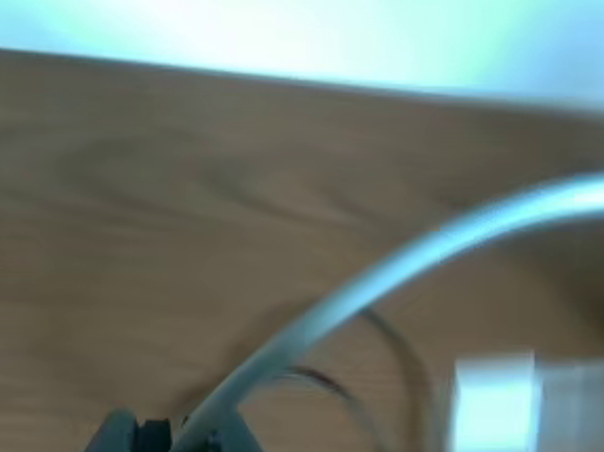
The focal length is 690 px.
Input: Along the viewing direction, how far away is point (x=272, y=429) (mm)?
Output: 465 mm.
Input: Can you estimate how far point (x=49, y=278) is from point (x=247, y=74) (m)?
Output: 0.248 m.
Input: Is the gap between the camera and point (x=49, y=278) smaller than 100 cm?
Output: Yes.
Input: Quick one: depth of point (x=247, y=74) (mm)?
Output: 585 mm.
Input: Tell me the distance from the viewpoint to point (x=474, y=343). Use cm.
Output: 55.2 cm.
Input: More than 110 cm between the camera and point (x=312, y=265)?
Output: No.
